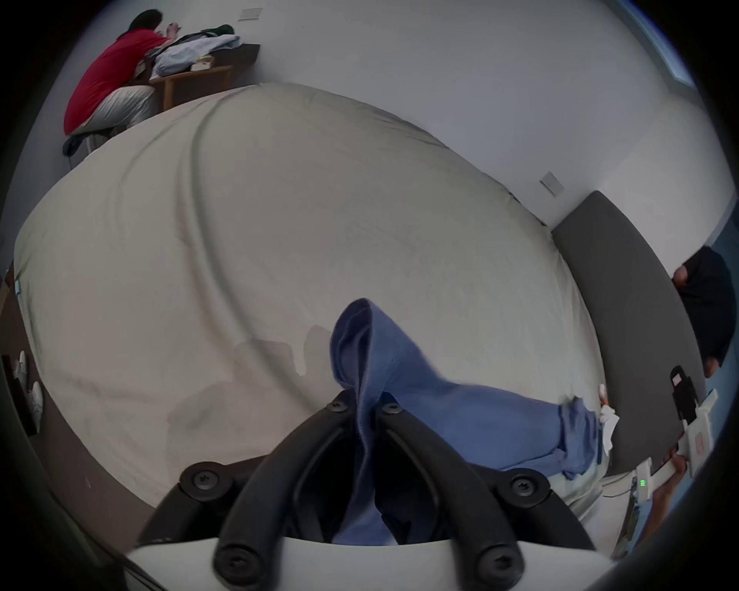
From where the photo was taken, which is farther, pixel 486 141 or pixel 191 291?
pixel 486 141

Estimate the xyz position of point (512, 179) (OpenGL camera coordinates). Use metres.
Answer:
(0.867, 0.718, -1.028)

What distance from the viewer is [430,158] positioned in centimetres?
71.4

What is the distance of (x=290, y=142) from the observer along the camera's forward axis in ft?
1.34

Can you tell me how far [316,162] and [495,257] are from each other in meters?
0.47

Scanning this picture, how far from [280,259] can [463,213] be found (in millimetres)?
499

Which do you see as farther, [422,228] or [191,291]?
[422,228]

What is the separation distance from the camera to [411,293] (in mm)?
305

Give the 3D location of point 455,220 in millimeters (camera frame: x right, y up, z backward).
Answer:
(209, 186, -488)

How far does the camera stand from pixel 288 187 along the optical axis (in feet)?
1.06

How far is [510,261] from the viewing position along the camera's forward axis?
20.17 inches

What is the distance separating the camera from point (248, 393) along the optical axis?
0.16m

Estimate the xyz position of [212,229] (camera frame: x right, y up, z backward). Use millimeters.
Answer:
(-204, 87, -228)

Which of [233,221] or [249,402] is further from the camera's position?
[233,221]

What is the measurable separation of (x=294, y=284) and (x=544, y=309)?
613 millimetres

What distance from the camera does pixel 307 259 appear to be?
264mm

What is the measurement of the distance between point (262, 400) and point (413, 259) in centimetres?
28.5

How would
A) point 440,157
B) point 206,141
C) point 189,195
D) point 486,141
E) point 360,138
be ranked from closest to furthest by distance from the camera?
point 189,195 → point 206,141 → point 360,138 → point 440,157 → point 486,141

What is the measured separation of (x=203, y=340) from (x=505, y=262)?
2.016 ft

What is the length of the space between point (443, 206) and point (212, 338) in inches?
21.09

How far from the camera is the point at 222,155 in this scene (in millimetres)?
308

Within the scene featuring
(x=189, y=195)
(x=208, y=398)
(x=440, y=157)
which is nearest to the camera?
(x=208, y=398)

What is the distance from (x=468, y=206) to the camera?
1.936 ft
